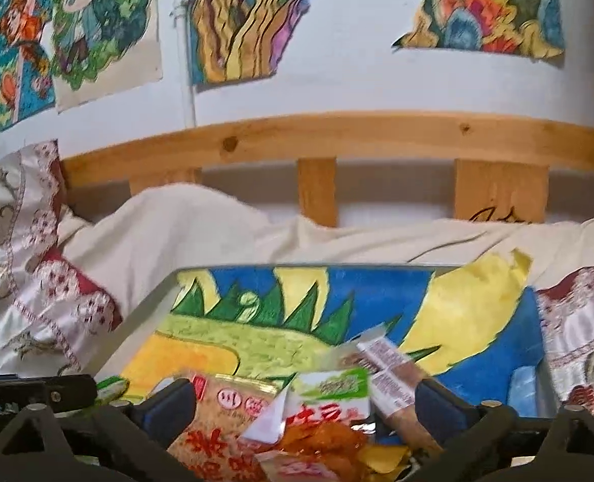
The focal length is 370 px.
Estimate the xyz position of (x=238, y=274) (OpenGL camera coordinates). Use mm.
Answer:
(-61, -34, -393)

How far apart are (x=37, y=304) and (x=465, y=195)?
50.2 cm

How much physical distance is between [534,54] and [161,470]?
0.555 metres

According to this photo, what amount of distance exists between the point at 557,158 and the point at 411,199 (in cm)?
19.5

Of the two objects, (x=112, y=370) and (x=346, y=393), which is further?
(x=112, y=370)

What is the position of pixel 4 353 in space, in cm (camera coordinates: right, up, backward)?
(-27.9, -9.4, -26.8)

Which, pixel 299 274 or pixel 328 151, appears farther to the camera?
pixel 328 151

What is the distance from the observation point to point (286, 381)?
27.7cm

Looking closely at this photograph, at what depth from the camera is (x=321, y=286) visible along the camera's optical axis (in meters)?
0.359

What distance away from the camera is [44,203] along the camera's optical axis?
47.4 centimetres

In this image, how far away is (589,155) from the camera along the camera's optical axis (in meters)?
0.347

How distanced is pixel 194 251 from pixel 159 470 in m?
0.398

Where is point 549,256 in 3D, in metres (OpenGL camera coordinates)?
(0.241, -0.007, -0.305)

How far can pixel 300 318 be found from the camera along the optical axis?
13.46 inches

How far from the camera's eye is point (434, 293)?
0.318 metres

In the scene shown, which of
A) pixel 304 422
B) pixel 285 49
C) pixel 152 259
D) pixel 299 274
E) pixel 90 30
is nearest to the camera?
pixel 304 422

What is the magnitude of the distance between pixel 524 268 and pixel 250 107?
410mm

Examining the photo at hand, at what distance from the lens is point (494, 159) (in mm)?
388

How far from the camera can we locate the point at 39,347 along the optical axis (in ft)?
0.961

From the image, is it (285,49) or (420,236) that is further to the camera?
(285,49)

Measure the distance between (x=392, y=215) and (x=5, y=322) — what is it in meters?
0.477

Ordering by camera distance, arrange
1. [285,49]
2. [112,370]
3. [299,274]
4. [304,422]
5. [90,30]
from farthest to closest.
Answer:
1. [90,30]
2. [285,49]
3. [299,274]
4. [112,370]
5. [304,422]

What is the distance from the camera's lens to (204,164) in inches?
19.28
